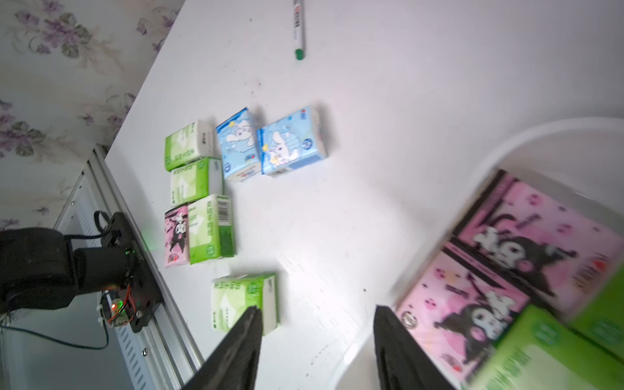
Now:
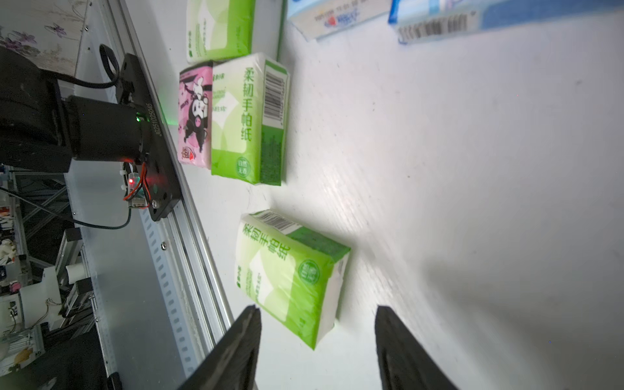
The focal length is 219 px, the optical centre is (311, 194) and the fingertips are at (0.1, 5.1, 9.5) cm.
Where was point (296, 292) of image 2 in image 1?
[247, 304]
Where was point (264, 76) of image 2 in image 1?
[216, 203]
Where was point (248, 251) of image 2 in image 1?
[218, 297]
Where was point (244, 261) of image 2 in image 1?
[216, 306]
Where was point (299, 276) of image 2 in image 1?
[247, 292]
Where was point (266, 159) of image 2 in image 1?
[223, 242]
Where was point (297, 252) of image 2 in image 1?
[245, 281]
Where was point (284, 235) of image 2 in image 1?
[238, 278]
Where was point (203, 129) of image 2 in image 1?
[183, 239]
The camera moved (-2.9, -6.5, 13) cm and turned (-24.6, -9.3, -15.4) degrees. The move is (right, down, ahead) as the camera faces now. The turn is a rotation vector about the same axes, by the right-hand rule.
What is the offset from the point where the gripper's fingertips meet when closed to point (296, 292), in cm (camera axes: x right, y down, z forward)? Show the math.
In image 1: (247, 304)
Lens distortion: small
With the camera's turn undone = (247, 304) rotated by (24.6, 9.3, 15.4) degrees = (277, 188)
Disparity in y = 188 - 292 = -104 px
Pixels from centre = 188 - 194 = -6 px
Depth = (focal length · move down - pixels from centre · move ahead) / disparity = (219 · (-6.5) - (-6) · 13) / (-104) = (-1423.5 - (-78)) / (-104) = -1345.5 / (-104) = 12.9 cm
Right of the camera ≈ -0.9 cm
Down from the camera ≈ 5.4 cm
Offset = (right, down, depth) - fingertips = (-0.9, 5.4, 12.9) - (0.1, 5.1, 9.5) = (-1.0, 0.3, 3.4) cm
Between the fingers? no
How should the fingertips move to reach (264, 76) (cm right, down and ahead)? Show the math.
In image 1: (216, 203)
Lens distortion: small
With the camera's turn undone = (216, 203) rotated by (24.6, 9.3, 15.4) degrees = (263, 85)
Disparity in y = 85 - 76 = 9 px, too small to triangulate
Depth by eye ≈ 13.2 cm
Right of the camera ≈ -2.9 cm
Down from the camera ≈ -6.6 cm
Offset = (right, down, depth) - fingertips = (-2.9, -6.6, 13.2) - (0.1, 5.1, 9.5) = (-3.0, -11.7, 3.7) cm
Between the fingers? no
